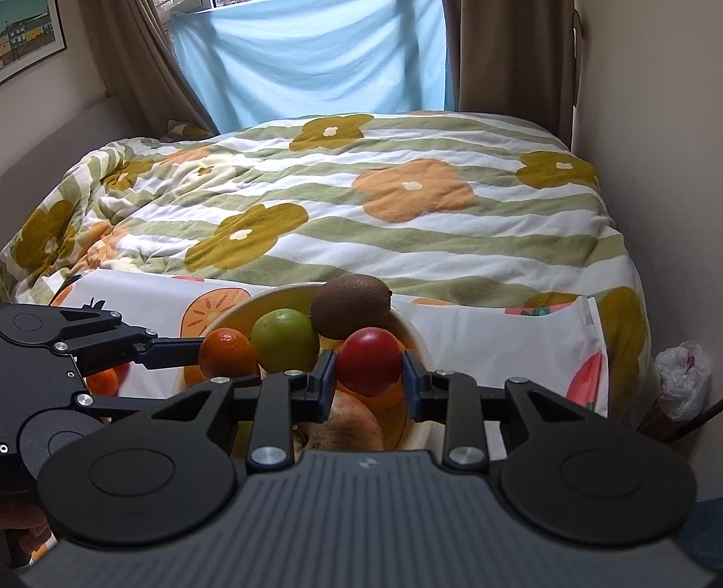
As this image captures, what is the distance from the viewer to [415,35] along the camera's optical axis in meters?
1.14

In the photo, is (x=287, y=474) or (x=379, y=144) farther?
(x=379, y=144)

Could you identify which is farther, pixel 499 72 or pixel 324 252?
pixel 499 72

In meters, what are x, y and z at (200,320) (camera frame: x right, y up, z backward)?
(-0.174, -0.043, -0.325)

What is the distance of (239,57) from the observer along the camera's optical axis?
1269mm

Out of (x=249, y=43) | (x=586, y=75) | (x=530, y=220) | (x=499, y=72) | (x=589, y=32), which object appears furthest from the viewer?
(x=249, y=43)

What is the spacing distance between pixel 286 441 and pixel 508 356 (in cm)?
23.3

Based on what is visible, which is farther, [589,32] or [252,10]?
[252,10]

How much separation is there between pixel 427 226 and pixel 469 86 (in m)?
0.83

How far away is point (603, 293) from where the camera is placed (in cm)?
45.5

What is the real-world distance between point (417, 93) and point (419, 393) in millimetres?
1511

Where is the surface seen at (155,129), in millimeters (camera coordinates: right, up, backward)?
(-1174, 836, -1477)

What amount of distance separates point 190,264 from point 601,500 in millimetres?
810

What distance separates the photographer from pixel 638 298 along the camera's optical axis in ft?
1.44

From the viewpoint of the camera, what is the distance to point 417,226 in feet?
2.22

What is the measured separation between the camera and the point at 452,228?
0.66 meters

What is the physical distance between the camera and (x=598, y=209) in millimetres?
588

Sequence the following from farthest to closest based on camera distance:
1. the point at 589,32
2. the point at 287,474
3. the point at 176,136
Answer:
1. the point at 176,136
2. the point at 589,32
3. the point at 287,474

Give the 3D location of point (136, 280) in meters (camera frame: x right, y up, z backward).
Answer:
(-0.321, -0.003, -0.393)

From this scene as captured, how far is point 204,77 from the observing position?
1.35m

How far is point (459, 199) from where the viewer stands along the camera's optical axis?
72.5 cm

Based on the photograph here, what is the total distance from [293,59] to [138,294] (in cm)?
135.3

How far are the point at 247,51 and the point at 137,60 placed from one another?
63.3 cm
